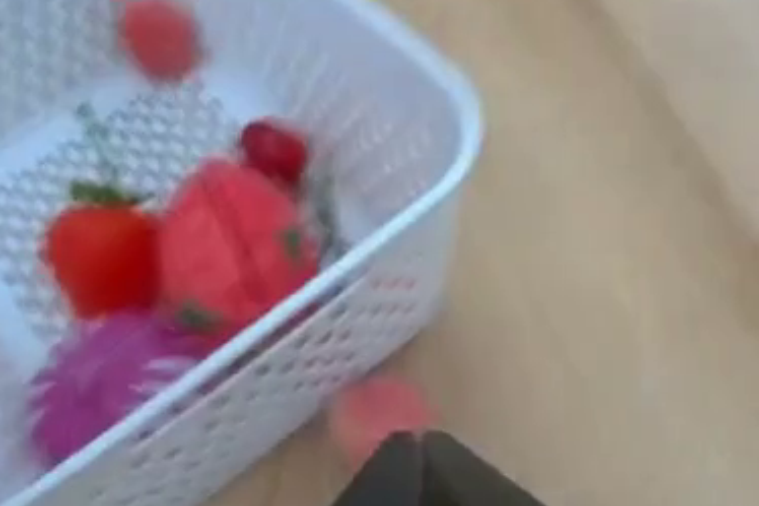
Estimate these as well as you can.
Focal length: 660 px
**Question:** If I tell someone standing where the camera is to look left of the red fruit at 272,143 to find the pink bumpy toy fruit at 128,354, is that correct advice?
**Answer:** yes

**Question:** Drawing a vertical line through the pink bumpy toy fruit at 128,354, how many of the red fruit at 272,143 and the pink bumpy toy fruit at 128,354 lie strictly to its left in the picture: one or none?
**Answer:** none

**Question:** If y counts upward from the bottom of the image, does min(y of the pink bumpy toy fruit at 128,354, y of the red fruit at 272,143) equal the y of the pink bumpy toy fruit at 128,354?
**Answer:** yes

